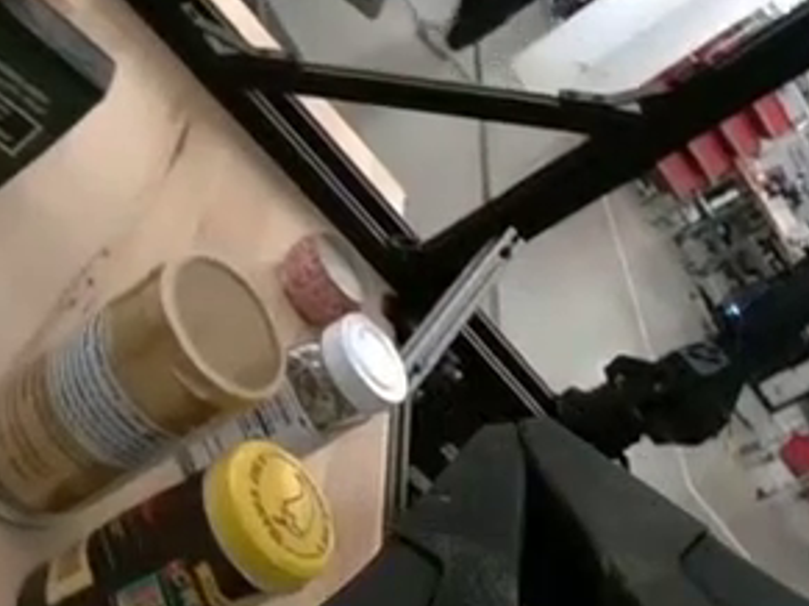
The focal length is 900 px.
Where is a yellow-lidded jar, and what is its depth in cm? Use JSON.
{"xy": [223, 543], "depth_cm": 27.0}
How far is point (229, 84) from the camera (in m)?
0.651
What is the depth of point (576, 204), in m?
0.688
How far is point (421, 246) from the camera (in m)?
0.726
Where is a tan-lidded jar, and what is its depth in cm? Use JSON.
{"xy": [168, 365], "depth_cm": 28.5}
